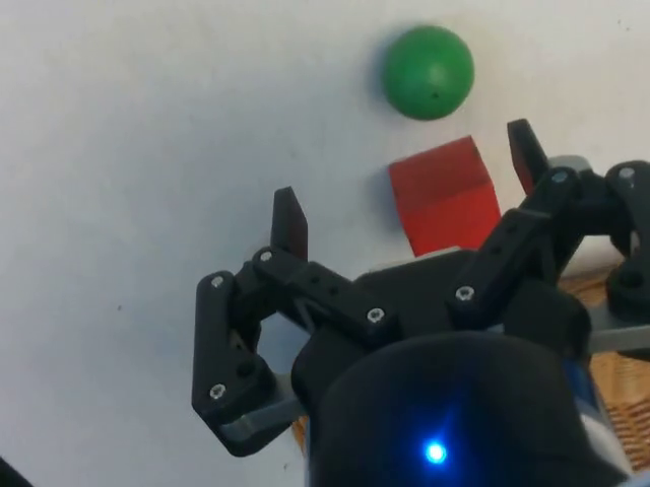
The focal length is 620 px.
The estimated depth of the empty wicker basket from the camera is 0.483 metres.
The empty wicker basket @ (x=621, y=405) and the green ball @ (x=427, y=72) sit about 0.338 metres from each other.
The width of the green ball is 0.043 metres.
